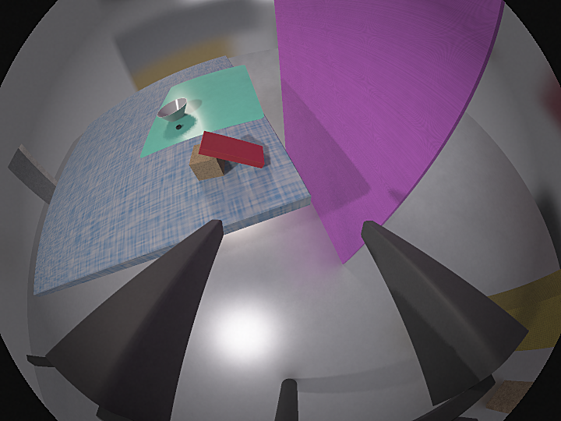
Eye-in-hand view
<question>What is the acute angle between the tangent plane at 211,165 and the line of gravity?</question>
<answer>0 degrees</answer>
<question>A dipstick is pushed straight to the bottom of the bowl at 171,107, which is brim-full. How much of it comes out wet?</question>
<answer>32 mm</answer>
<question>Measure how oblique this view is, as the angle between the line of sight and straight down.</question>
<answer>29 degrees</answer>
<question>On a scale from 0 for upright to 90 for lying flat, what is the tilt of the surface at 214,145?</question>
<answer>57 degrees</answer>
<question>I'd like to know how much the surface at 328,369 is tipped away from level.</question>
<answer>0 degrees</answer>
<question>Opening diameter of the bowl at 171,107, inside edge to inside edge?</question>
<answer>90 mm</answer>
